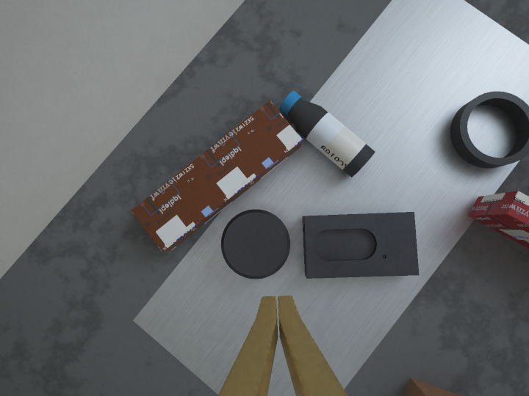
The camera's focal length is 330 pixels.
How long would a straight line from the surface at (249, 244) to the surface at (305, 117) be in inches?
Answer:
6.7 inches
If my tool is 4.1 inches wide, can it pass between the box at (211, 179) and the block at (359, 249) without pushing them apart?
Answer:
no
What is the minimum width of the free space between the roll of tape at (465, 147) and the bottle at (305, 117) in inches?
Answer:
4.3 inches
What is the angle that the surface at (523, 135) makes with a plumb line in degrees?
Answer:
0°
